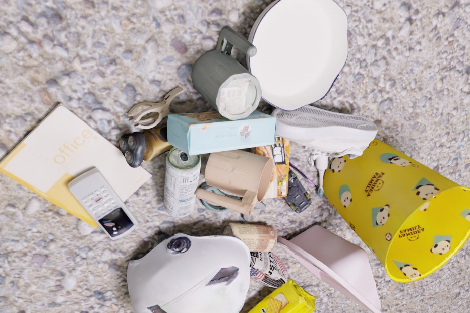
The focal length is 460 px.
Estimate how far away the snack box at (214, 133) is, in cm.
77.1
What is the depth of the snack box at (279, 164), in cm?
89.8
